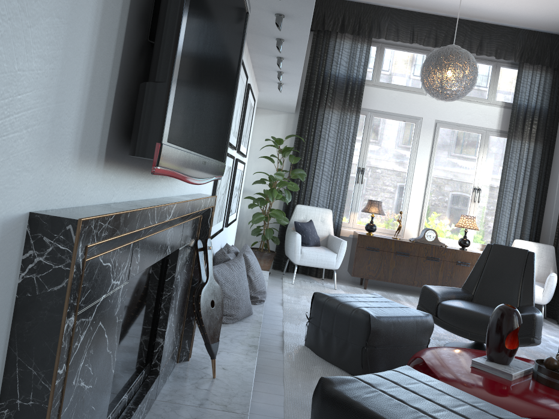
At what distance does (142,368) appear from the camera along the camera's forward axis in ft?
6.26

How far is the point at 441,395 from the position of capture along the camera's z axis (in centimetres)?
190

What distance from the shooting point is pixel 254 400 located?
100 inches

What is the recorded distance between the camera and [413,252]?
5959mm

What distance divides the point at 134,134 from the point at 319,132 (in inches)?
208

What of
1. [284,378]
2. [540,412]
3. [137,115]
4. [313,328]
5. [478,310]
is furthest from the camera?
[478,310]

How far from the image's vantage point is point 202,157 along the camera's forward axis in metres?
1.58

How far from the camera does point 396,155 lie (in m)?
6.42

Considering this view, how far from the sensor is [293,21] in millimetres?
2789

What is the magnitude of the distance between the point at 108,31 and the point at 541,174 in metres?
6.28

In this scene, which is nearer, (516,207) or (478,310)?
(478,310)

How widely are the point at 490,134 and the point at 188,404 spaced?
548 cm

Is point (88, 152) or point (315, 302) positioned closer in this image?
point (88, 152)

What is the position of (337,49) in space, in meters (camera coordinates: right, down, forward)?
(0.68, -1.89, 6.21)

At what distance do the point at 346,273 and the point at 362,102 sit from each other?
2071 mm

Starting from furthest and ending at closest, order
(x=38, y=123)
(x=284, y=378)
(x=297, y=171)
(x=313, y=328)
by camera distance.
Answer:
(x=297, y=171) → (x=313, y=328) → (x=284, y=378) → (x=38, y=123)

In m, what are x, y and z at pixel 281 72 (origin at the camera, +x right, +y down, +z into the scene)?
(0.01, -1.07, 4.11)

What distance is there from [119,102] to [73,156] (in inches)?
9.2

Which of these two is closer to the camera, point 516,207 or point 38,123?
point 38,123

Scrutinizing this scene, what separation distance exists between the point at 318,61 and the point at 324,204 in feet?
5.57

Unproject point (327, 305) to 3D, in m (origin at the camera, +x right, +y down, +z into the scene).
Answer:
(0.30, 0.59, 3.31)

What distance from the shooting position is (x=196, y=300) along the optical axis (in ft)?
7.43

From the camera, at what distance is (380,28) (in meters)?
6.15
